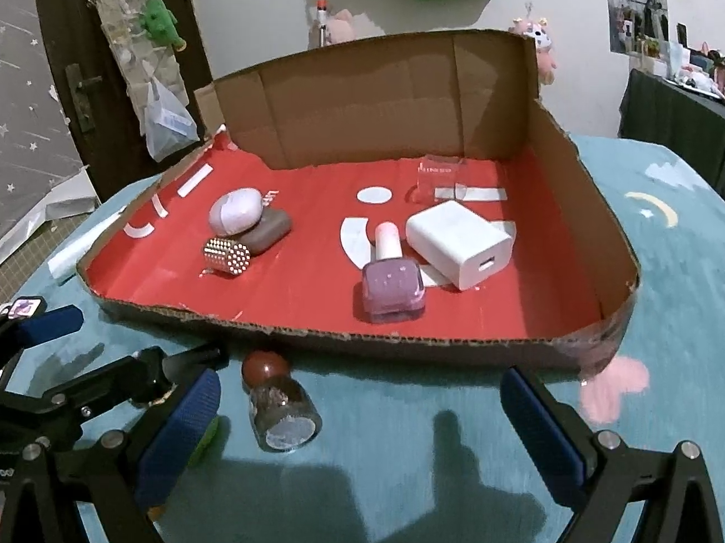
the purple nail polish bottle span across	33 millimeters
